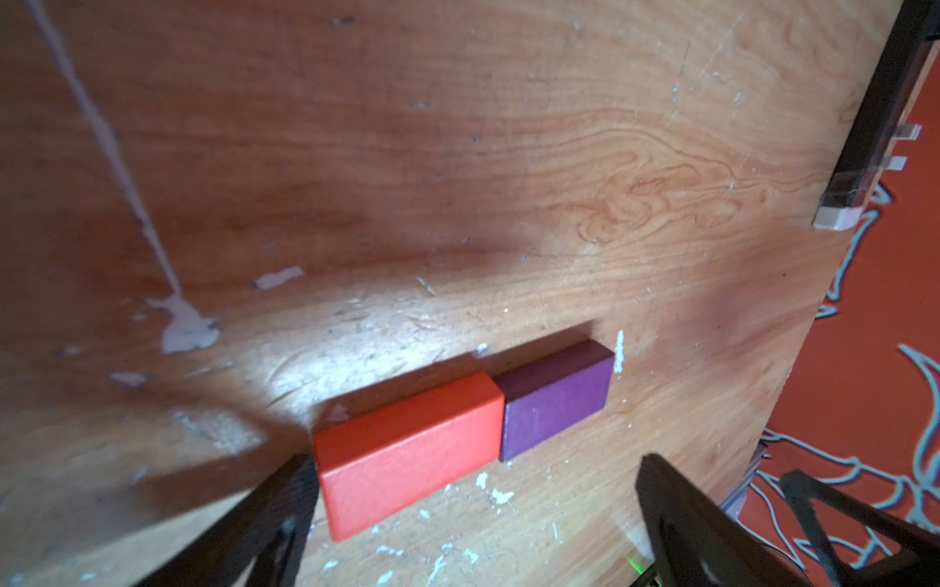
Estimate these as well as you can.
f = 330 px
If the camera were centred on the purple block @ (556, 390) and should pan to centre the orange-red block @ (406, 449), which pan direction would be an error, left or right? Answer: right
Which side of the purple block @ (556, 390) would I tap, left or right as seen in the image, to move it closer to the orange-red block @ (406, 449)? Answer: right
